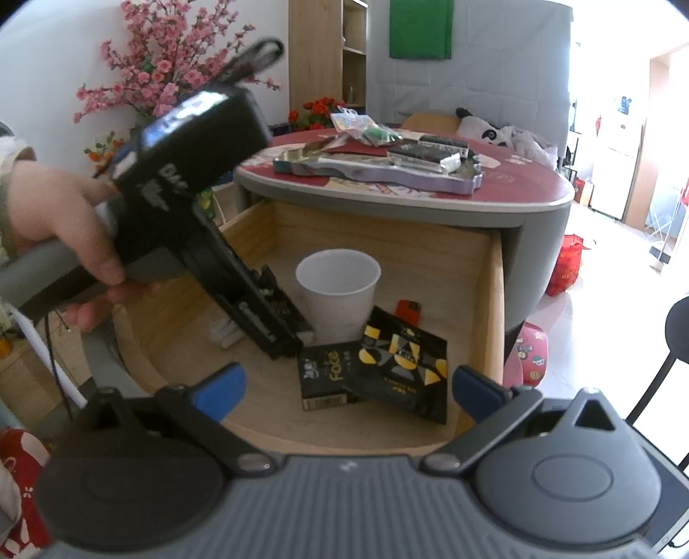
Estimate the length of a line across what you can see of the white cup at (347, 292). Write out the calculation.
Real span ≈ 5.7 cm
Endpoints: (306, 305), (376, 284)
Span in the image = √((376 − 306)² + (305 − 284)²) = 73 px
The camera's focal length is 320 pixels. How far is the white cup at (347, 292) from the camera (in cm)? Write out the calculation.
Distance from the camera = focal length × real span / span in the image = 320 × 5.7 / 73 = 25.0 cm
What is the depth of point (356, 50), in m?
1.504
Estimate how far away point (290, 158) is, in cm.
29.0
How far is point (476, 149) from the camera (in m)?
0.458
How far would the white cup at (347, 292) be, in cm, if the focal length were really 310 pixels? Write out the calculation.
Distance from the camera = focal length × real span / span in the image = 310 × 5.7 / 73 = 24.2 cm
